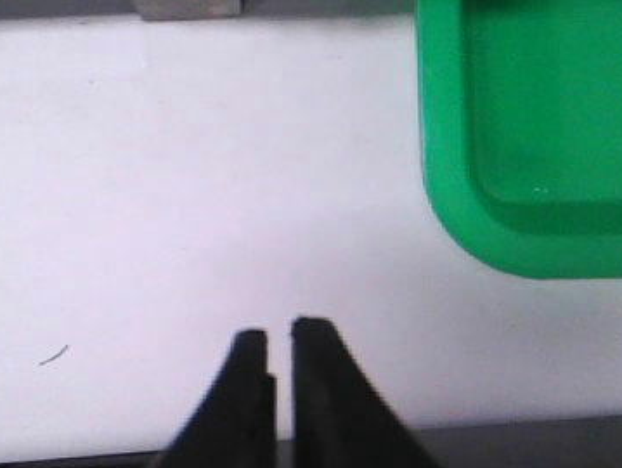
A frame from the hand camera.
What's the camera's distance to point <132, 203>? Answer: approx. 278 millimeters
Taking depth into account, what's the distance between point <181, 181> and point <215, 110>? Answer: approx. 26 millimeters
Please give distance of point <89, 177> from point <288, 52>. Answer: approx. 78 millimeters
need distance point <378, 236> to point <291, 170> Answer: approx. 36 millimeters
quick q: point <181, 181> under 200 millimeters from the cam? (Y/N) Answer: N
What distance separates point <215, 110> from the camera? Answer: approx. 281 millimeters
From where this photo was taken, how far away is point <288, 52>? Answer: approx. 283 millimeters
